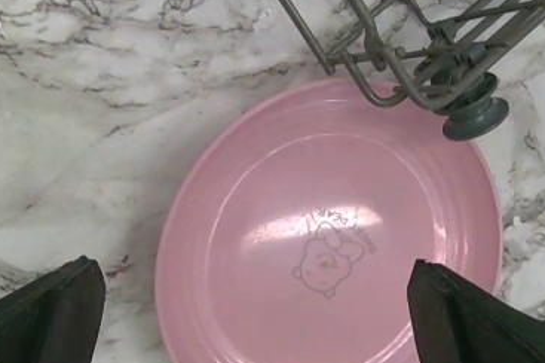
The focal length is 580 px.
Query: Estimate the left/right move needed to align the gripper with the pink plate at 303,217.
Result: 0.8 inches right
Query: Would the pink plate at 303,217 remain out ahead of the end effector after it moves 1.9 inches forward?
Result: Yes
